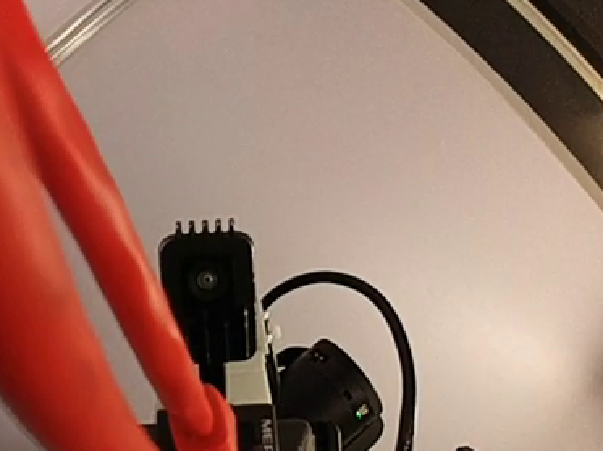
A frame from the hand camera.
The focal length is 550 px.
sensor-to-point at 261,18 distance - 0.785 m.
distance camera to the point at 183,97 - 0.738 m.
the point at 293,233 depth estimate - 0.728 m.
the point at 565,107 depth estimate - 2.351 m.
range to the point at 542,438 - 0.735 m.
